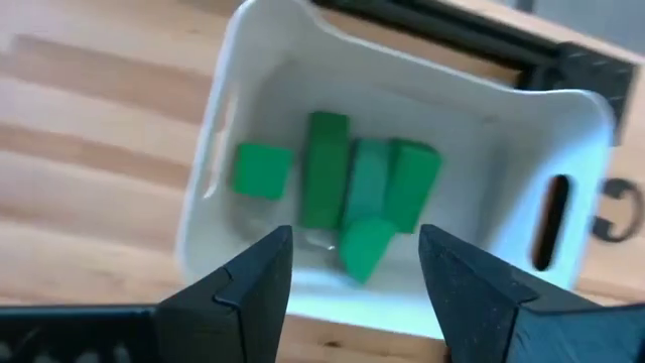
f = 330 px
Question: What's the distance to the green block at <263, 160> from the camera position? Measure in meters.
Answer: Approximately 0.195 m.

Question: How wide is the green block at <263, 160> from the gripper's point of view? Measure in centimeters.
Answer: Around 3.2 cm across.

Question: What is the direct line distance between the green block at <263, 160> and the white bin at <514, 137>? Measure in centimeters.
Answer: Just about 16.5 cm.

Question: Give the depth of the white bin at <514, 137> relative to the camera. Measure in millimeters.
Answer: About 216 mm from the camera.

